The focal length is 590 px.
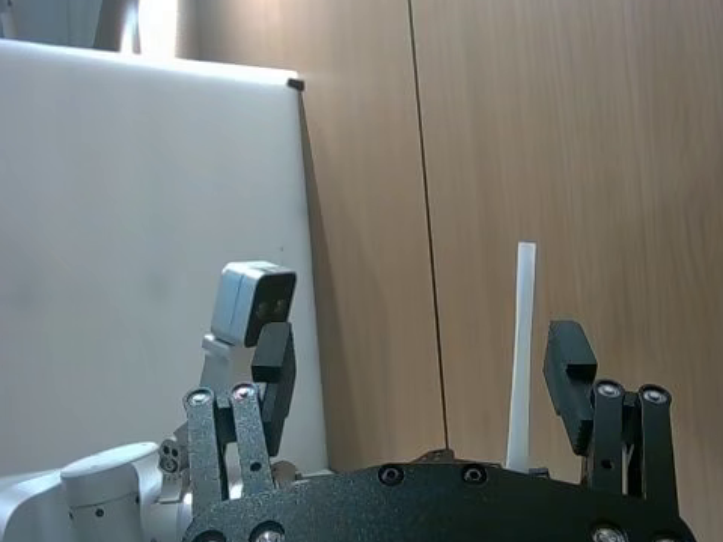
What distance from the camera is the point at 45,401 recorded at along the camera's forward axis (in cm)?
78.6

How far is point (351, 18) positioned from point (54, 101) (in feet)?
1.332

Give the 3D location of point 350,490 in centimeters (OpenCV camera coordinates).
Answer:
(-0.2, 4.5, 12.1)

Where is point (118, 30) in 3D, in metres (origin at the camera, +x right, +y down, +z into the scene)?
(-1.041, -1.031, 2.542)

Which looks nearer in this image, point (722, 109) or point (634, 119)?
point (722, 109)

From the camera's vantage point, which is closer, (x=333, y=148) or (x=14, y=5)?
(x=333, y=148)

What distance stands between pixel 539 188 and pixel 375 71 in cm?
31.9

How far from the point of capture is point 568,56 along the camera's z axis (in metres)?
0.481

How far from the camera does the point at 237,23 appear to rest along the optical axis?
118.8 centimetres

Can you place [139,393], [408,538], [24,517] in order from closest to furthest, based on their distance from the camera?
[408,538] < [24,517] < [139,393]

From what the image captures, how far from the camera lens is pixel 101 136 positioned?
811mm

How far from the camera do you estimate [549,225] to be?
51.8cm

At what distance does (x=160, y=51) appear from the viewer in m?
1.833

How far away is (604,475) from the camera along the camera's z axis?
0.452 feet

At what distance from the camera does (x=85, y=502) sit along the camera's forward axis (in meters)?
0.344

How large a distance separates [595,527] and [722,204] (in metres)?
0.346

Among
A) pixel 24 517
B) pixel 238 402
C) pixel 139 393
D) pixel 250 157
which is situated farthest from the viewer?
pixel 250 157

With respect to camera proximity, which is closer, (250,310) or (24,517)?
(250,310)

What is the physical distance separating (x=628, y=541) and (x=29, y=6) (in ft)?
11.650

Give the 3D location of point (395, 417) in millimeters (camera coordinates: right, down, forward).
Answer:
(45, 195, 789)

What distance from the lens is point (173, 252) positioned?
2.821ft

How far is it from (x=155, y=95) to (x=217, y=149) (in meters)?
0.112

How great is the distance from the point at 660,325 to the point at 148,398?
682 millimetres
